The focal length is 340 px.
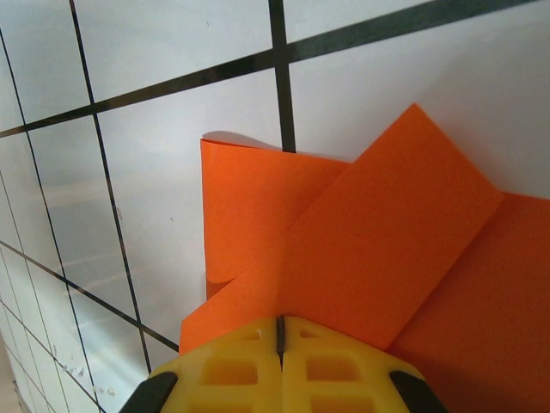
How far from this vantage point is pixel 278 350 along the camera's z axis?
0.071m

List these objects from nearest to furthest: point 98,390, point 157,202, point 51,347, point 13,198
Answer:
1. point 157,202
2. point 98,390
3. point 13,198
4. point 51,347

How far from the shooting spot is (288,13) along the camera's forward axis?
7.0cm

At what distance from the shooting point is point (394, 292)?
0.066 meters

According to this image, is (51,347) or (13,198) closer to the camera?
(13,198)

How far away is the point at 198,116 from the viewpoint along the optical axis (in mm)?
97

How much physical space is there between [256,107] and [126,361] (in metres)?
0.169

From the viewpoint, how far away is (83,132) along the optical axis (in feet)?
0.490

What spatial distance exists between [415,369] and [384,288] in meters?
0.016

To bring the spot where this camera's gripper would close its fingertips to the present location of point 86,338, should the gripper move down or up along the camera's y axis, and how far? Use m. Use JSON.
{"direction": "down", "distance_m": 0.052}

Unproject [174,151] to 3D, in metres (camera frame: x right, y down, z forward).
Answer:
(-0.032, -0.019, 0.108)

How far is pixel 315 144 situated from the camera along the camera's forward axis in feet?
0.242

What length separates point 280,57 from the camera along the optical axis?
0.074 meters

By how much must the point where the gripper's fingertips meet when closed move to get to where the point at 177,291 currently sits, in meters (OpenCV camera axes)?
(-0.039, -0.003, 0.036)

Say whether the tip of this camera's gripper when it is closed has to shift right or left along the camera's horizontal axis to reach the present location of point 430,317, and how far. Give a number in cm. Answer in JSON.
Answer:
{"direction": "right", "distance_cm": 2.8}

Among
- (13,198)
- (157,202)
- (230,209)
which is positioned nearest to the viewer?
(230,209)

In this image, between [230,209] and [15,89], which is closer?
[230,209]

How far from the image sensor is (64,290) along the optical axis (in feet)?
0.770

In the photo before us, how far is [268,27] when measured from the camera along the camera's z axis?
0.074m

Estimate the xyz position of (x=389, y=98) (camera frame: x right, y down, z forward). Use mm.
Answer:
(21, -20, 61)

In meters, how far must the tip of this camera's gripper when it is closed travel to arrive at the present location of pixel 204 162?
0.054

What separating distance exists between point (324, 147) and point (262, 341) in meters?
0.045

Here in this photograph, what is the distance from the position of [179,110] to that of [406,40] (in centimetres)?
6.8

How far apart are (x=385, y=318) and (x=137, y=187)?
4.02 inches

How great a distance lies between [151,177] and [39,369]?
395mm

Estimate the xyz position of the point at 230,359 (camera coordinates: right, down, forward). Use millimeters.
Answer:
(-9, 31, 71)

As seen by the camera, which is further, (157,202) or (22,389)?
(22,389)
